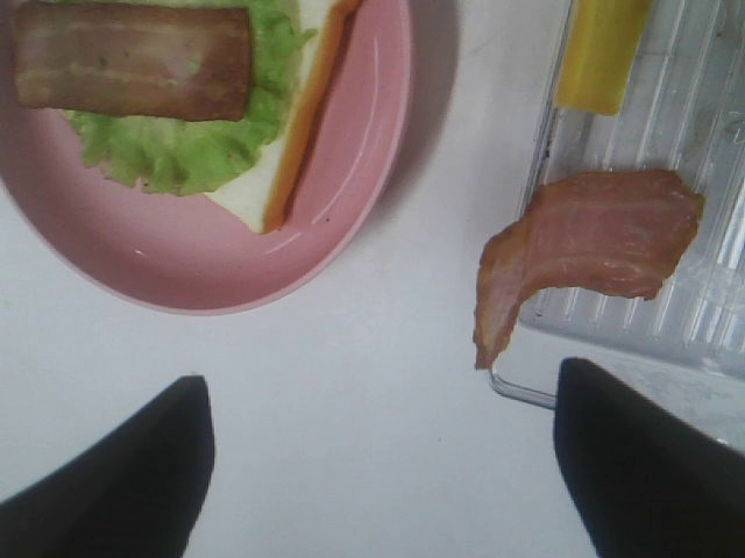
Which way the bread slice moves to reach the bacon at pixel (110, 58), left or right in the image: left.
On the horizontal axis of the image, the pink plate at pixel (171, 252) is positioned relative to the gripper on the left.
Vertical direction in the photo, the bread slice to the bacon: up.
